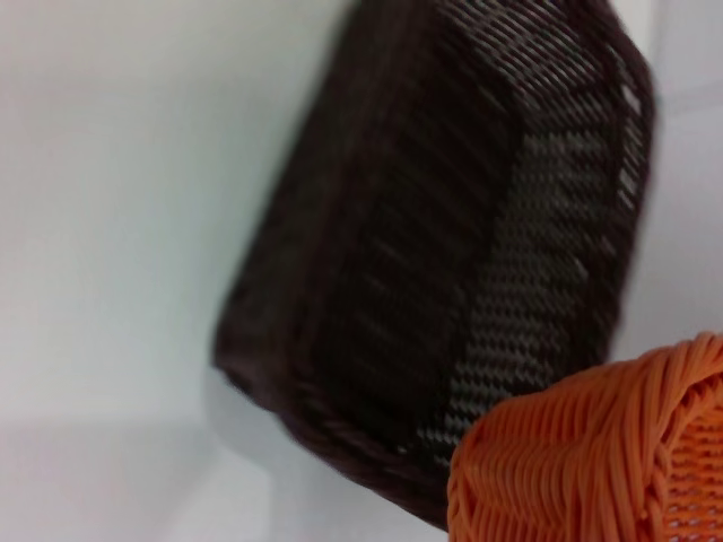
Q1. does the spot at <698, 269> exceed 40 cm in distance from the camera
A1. yes

